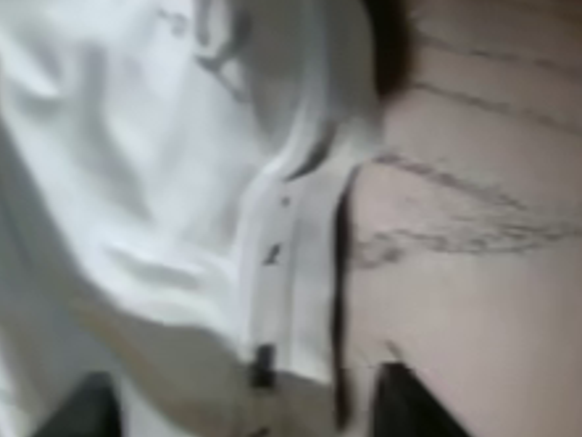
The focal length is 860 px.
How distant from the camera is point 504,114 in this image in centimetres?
14.3

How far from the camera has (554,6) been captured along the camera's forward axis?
0.13 m

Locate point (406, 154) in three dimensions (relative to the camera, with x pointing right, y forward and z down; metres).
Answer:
(0.020, 0.152, -0.012)

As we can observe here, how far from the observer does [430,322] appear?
0.17m

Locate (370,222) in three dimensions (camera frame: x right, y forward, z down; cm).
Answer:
(1.4, 16.0, 0.0)

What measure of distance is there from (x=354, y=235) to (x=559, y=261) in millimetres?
36

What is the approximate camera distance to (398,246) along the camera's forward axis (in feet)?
0.53

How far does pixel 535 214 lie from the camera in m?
0.15

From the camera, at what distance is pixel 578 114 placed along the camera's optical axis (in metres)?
0.14

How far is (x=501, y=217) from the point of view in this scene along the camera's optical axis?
0.496ft

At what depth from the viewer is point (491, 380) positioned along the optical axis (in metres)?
0.17

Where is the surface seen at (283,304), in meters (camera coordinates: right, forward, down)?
(-0.002, 0.164, 0.016)

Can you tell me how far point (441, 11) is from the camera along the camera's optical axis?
138 millimetres
